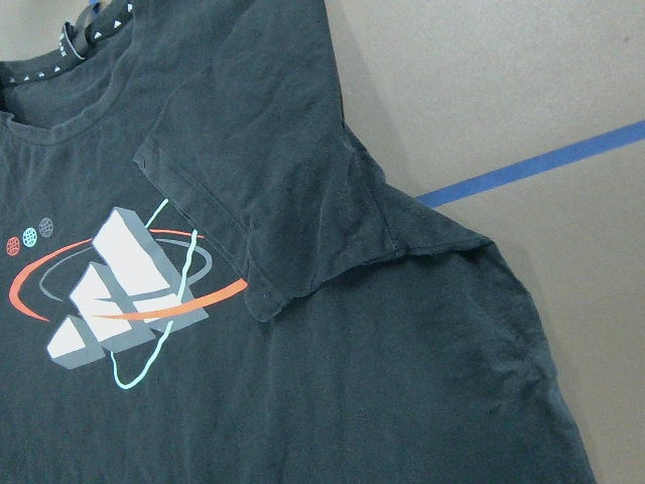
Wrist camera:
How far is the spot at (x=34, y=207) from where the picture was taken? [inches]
16.7 in

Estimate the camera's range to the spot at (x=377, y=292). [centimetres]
29.5 cm

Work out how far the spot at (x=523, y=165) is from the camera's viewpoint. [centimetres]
27.5 cm

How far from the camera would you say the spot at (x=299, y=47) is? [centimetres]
33.0 cm

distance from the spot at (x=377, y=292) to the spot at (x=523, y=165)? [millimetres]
116 mm

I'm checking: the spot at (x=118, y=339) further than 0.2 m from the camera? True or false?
true

